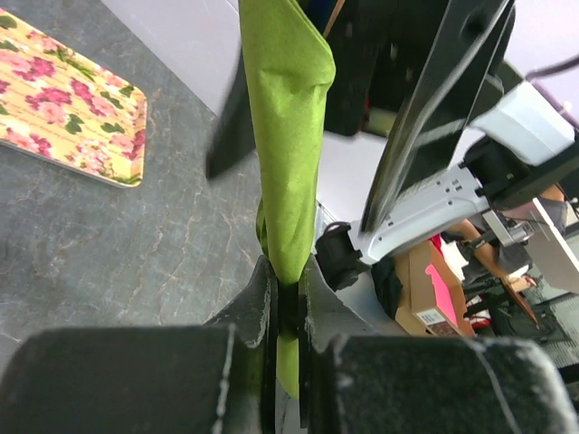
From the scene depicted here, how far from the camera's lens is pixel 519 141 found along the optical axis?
37.9 cm

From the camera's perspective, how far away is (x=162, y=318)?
1.347 feet

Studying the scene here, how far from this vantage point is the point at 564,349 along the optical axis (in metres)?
3.417

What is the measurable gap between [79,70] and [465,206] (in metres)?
0.578

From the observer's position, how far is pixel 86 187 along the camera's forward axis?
1.395 feet

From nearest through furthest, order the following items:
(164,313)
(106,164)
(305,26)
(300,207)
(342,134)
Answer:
(305,26) → (300,207) → (342,134) → (164,313) → (106,164)

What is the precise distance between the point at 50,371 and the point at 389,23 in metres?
0.173

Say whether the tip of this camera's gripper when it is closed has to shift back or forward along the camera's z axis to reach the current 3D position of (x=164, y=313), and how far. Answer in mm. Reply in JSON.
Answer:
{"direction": "forward", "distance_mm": 268}

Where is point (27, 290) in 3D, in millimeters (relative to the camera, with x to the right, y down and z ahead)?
(-246, 67, 322)

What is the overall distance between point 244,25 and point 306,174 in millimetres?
40

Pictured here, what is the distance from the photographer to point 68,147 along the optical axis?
0.428 meters

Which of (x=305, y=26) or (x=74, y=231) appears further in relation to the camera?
(x=74, y=231)

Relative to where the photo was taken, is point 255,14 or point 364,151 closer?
point 255,14

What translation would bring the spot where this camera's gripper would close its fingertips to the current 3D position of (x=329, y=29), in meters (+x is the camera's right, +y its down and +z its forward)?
(0.018, -0.107, 0.016)

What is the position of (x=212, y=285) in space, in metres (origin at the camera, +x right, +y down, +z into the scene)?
(-0.116, 0.094, 0.496)

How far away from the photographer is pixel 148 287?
42.0 centimetres

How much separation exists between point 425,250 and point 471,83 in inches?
31.37

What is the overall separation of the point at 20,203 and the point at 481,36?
0.420m

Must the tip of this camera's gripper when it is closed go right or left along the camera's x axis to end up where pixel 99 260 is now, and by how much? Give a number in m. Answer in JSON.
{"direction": "left", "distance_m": 0.215}

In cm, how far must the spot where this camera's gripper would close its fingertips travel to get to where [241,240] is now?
45.5

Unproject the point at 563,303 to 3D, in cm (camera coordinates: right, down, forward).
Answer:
(274.7, 87.2, 358.7)

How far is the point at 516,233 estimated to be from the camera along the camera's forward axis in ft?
3.167

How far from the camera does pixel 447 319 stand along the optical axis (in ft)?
2.581

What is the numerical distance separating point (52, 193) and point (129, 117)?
0.198 metres

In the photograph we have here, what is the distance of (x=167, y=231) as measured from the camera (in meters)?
0.486

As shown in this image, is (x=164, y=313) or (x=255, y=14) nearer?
(x=255, y=14)

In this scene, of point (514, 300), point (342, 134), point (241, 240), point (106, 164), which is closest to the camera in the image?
point (342, 134)
